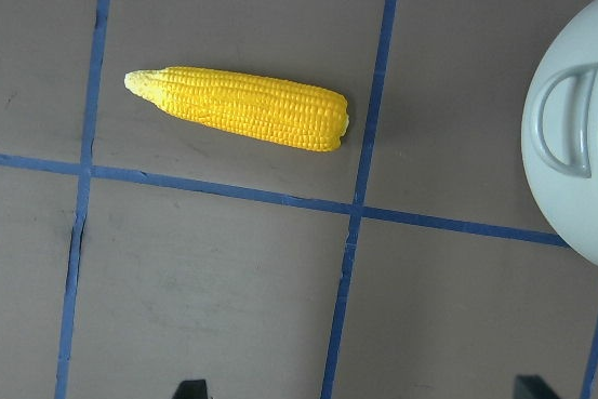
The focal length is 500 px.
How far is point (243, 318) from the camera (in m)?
0.450
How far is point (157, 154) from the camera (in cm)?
43.5
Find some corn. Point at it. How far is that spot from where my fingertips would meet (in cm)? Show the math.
Where the fingertips would meet: at (356, 388), depth ≈ 16.0 cm
Corn: at (244, 109), depth ≈ 38.9 cm
Forward = object depth − fingertip depth = 38.9 − 16.0 = 22.9 cm
Right of the fingertips ≈ -7.0 cm
Down from the fingertips ≈ -13.4 cm
Total distance = √(forward² + right² + down²) = √(22.9² + (-7.0)² + (-13.4)²) = 27.4 cm
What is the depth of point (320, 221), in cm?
44.3
